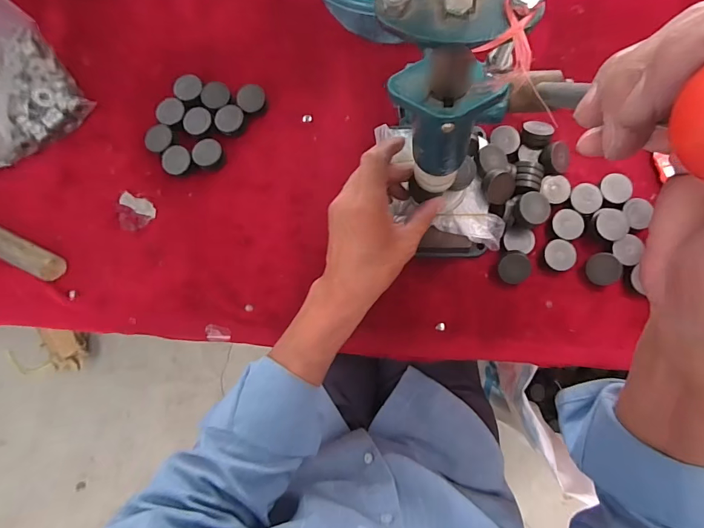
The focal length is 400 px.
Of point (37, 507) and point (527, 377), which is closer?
point (527, 377)

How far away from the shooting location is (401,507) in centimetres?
38.4

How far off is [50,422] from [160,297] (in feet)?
3.76

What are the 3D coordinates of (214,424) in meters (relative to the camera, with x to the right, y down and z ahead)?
(-0.114, 0.136, 0.355)

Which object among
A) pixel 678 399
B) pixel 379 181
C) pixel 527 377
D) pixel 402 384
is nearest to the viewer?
pixel 678 399

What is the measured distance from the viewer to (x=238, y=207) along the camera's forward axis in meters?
0.47

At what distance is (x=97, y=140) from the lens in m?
0.51

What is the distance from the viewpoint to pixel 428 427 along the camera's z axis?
0.49 m

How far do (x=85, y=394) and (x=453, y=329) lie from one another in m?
1.24

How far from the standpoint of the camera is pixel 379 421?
51.2 cm

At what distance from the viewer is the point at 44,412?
1.30 m

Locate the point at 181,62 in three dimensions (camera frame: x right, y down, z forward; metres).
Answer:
(-0.200, -0.242, 0.508)

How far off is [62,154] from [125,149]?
69 millimetres

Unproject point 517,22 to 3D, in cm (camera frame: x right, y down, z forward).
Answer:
(7.4, -10.8, 17.2)

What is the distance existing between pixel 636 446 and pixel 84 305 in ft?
1.74

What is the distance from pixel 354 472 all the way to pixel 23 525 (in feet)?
4.43

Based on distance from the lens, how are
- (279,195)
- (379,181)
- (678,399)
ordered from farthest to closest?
1. (279,195)
2. (379,181)
3. (678,399)

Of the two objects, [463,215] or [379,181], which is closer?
[379,181]

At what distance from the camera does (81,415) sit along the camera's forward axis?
1.25 m

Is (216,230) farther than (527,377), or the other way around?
(527,377)

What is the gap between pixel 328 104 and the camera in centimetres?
48.1

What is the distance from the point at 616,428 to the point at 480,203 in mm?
229

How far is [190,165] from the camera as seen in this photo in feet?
1.56
